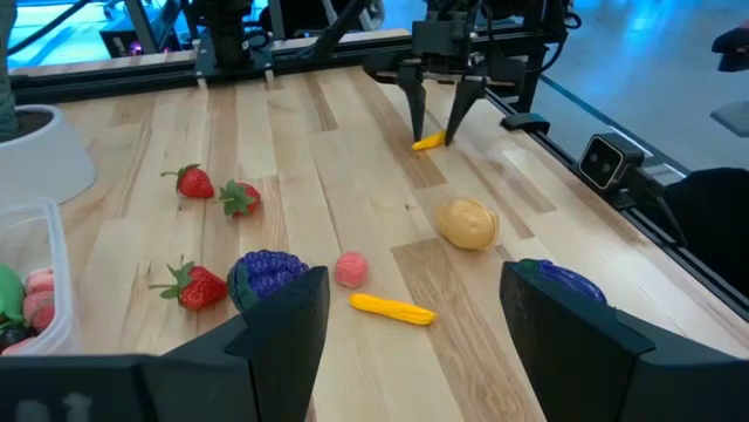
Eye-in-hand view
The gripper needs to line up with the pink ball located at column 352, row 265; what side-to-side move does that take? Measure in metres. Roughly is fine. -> left by 0.03 m
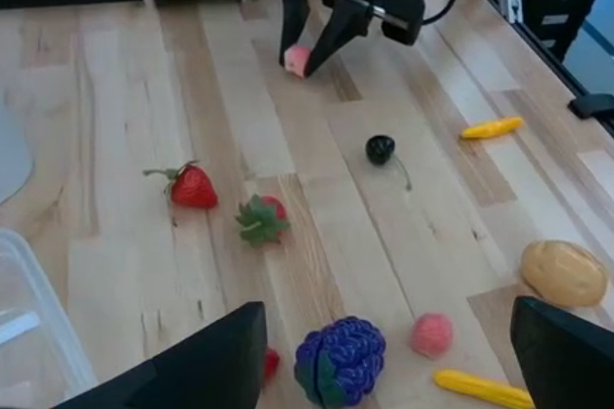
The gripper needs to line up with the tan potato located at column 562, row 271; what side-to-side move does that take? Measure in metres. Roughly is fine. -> right by 0.14 m
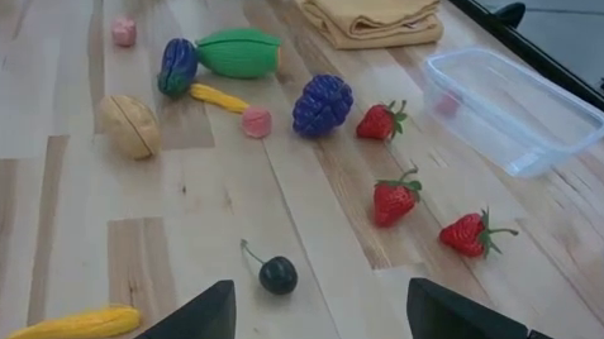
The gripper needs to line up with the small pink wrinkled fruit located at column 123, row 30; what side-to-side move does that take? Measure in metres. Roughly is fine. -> left by 0.18 m
